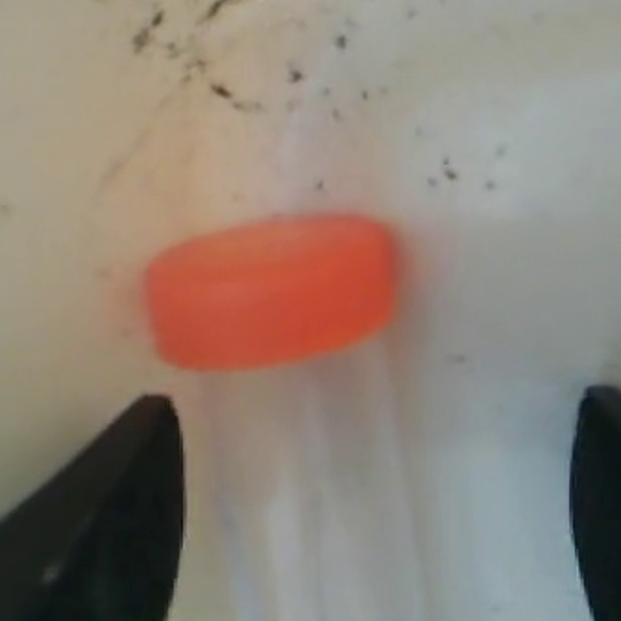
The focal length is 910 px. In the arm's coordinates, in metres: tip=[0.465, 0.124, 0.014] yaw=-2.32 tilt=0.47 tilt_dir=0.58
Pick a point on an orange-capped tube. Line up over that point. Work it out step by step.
Orange-capped tube: at (270, 291)
Spot straight below the gripper: (398, 433)
Error right in the image ~ -0.008 m
Error up in the image ~ 0.025 m
Image right, in the arm's axes = (cos(yaw), sin(yaw)) = (cos(-2.32), sin(-2.32)) = (-0.681, -0.732)
Image up, in the arm's axes = (-sin(yaw), cos(yaw)) = (0.732, -0.681)
Move = error right * image right + error up * image up = -0.008 * (-0.681, -0.732) + 0.025 * (0.732, -0.681) = (0.024, -0.011) m
Target = tip + move = (0.465, 0.124) + (0.024, -0.011) = (0.489, 0.113) m
Distance to move = sqrt(0.024**2 + (-0.011)**2) = 0.026 m
Lined up before the move (within 0.02 m)? 0.026 >= 0.02, so no
